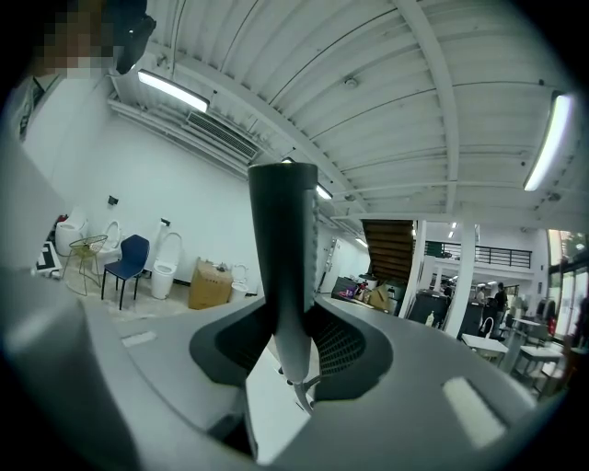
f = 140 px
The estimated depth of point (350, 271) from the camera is 19.4 feet.
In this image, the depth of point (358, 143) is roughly 5.2 feet.
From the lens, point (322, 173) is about 8.2 feet away.
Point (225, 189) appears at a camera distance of 9.0 feet.
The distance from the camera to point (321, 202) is 12.4 feet.
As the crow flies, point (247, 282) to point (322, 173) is 9.7 feet.
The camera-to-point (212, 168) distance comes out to 8.3 feet.
